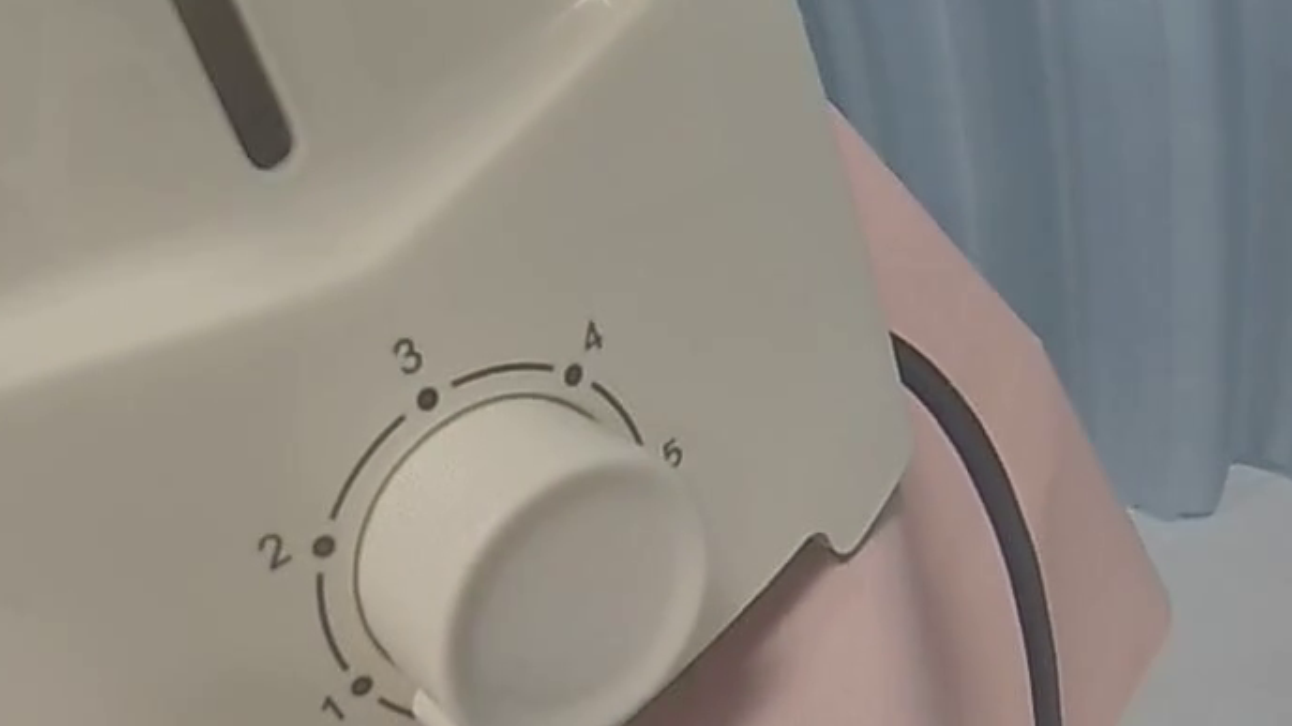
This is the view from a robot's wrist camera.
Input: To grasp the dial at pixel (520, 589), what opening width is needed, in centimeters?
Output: About 2.7 cm
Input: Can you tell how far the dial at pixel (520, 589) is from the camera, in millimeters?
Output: About 75 mm
